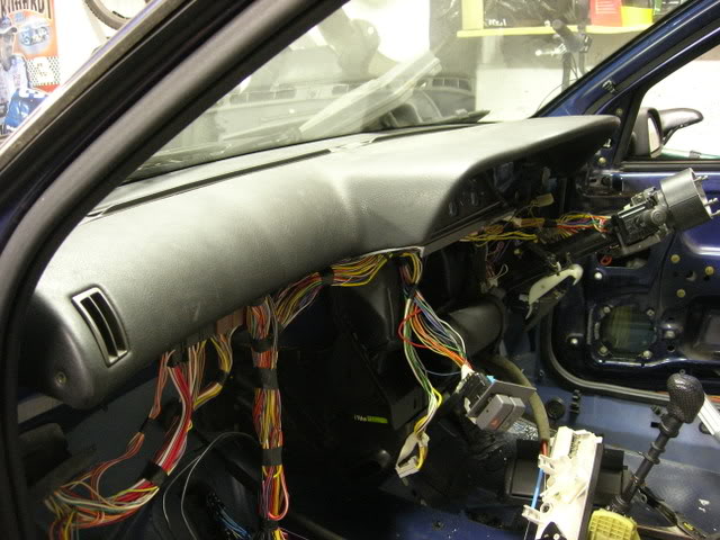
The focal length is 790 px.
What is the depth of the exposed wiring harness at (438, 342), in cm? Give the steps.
Edge pixels: (413, 253), (405, 478)
Actual size ≈ 35.7 cm
Apparent size = √((413 − 405)² + (478 − 253)²) = 225 px
Distance = focal length × actual size / apparent size = 790 × 35.7 / 225 = 125.3 cm
